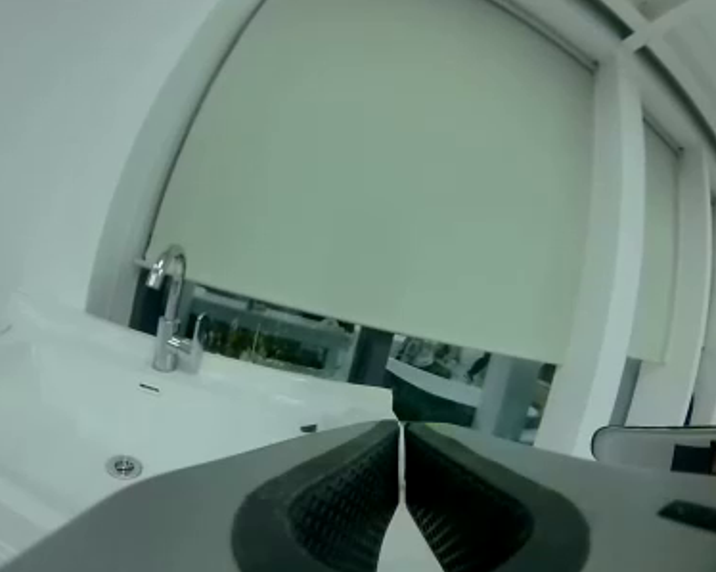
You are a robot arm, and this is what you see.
Looking at this photo, what's the depth of pixel (621, 205) (inches)? Return JSON. Answer: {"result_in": 35.0}
Range to pixel (406, 50) (inches)? Return JSON. Answer: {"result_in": 33.7}
Compare pixel (435, 64) with pixel (586, 127): which one is closer to the camera? Return JSON. Answer: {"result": "pixel (435, 64)"}
depth check: pixel (268, 115) vs pixel (473, 379), which is farther
Return JSON. Answer: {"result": "pixel (473, 379)"}
Find the distance between pixel (613, 102) and the camera. I need it in inches. Return JSON. Answer: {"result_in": 37.1}
How far do you reckon pixel (406, 50) is from pixel (613, 102) (inches)? Return JSON. Answer: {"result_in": 42.2}
Determine the distance from pixel (586, 127) to pixel (268, 115). I need it in inches. Return JSON. Answer: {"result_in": 54.8}
